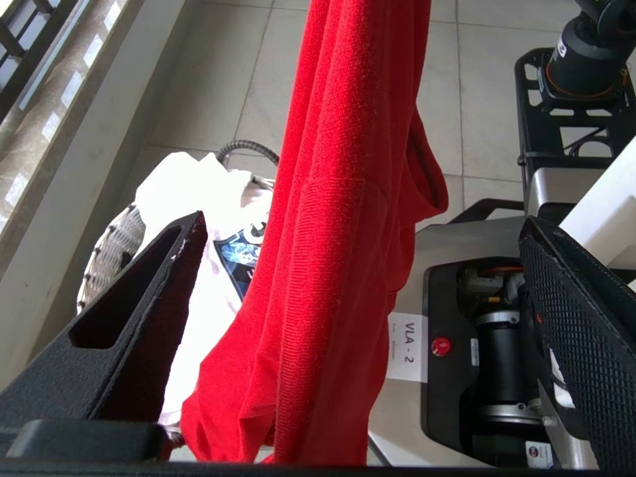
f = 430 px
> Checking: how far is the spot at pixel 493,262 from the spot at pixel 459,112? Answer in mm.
612 mm.
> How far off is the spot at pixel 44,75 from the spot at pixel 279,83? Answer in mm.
591 mm.
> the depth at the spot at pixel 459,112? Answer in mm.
1189 mm.
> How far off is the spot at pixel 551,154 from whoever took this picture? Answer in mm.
547 mm.
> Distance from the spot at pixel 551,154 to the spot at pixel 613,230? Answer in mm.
214 mm.
